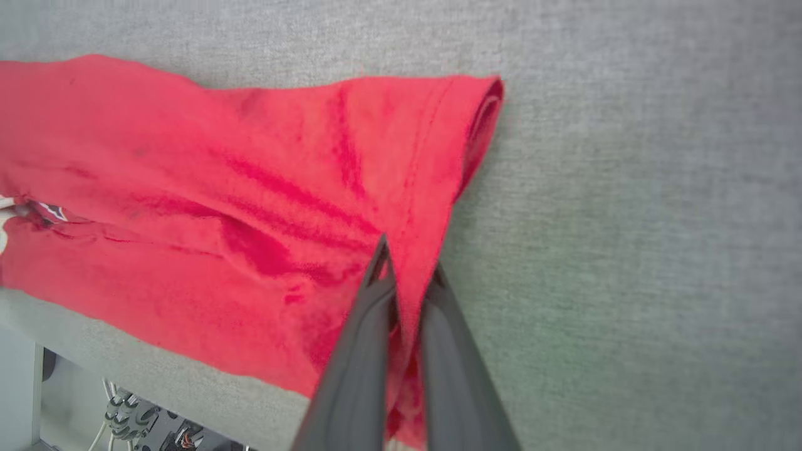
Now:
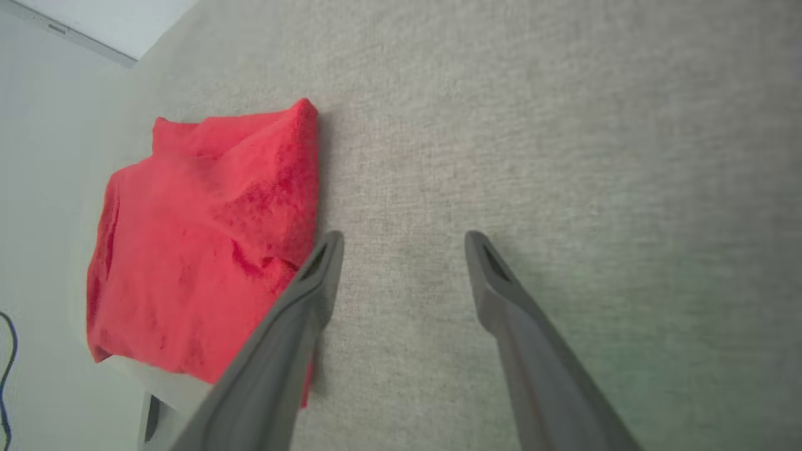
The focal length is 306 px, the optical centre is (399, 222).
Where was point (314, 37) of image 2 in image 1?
out of view
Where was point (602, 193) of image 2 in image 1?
[507, 199]
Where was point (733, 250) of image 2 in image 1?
[599, 262]
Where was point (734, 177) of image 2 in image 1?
[613, 201]
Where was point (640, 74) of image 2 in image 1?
[560, 86]
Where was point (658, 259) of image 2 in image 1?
[541, 262]
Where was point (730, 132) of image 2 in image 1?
[620, 159]
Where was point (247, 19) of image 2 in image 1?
out of view
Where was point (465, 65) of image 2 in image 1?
[396, 34]
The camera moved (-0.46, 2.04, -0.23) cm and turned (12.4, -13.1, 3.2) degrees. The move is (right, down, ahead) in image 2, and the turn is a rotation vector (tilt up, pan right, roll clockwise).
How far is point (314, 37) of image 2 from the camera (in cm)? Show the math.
Same point in image 1: out of view, so can't triangulate
Estimated depth: about 19.2 cm
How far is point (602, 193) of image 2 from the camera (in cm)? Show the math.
Same point in image 1: (507, 199)
Lens distortion: small
Corrected for the turn = (507, 199) rotated by (-12.4, 13.1, -3.2) degrees = (596, 258)
Parallax in y = 258 - 193 = 65 px
Pixels from centre = 258 - 222 = 36 px
Depth = (focal length * move down - pixels from centre * move ahead) / parallax = (306 * 2.04 - 36 * (-0.23)) / 65 = (624.24 - (-8.28)) / 65 = 632.52 / 65 = 9.7 cm
